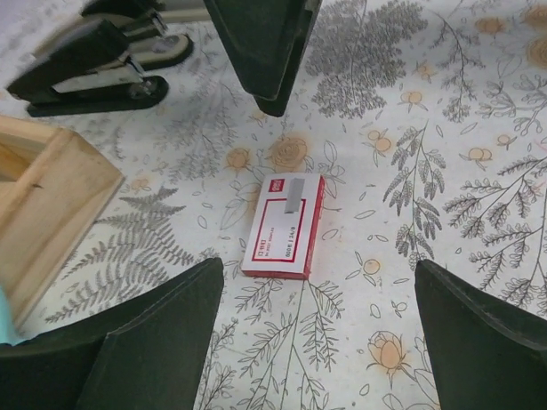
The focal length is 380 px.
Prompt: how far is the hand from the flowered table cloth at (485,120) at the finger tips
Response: 17.0 cm

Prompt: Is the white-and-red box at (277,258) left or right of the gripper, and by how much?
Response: left by 2.5 cm

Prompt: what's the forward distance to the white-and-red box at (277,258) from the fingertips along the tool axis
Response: 4.2 cm

